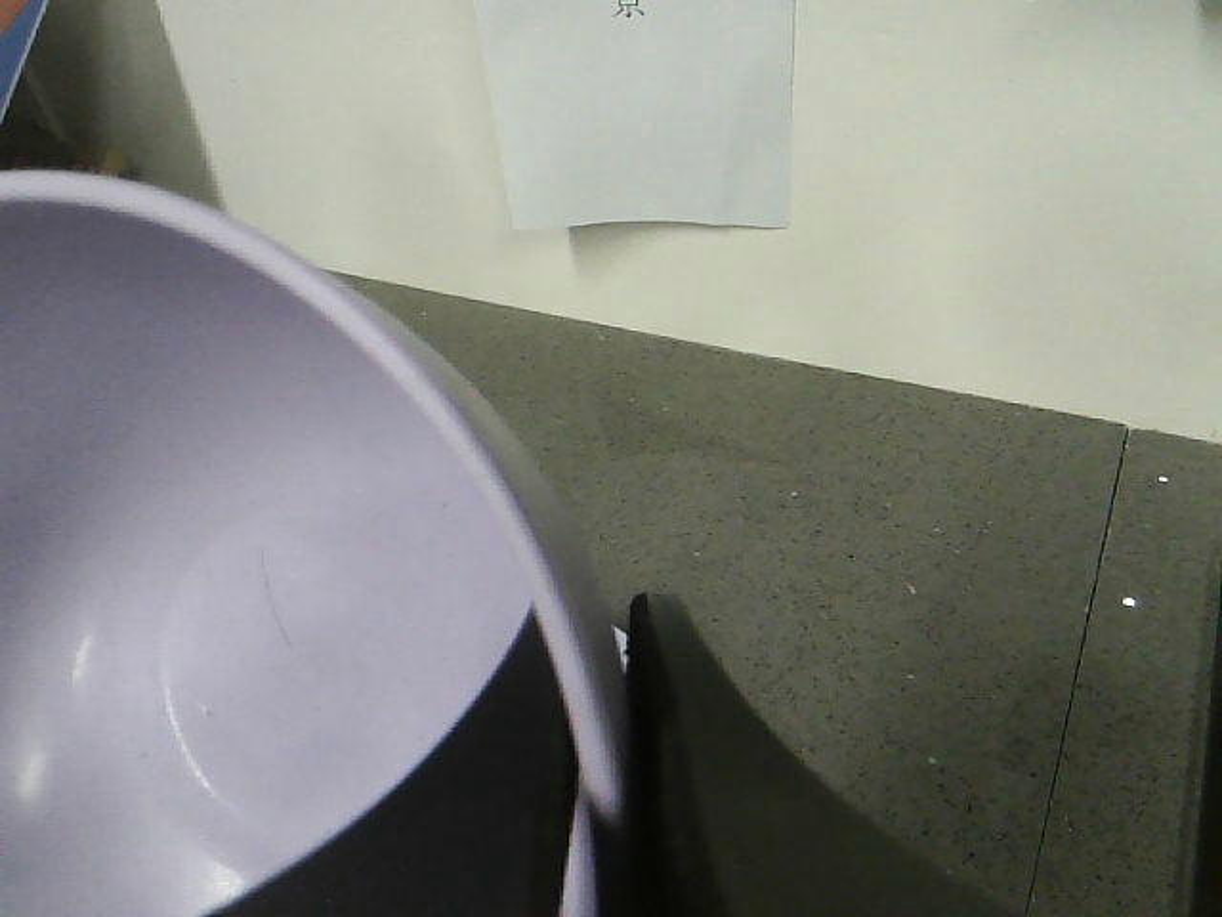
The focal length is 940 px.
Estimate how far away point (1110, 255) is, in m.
0.58
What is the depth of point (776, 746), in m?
0.08
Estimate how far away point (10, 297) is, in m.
0.12
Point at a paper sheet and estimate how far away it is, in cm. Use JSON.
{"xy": [640, 107], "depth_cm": 64.1}
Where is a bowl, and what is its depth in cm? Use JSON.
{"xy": [230, 629], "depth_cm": 15.4}
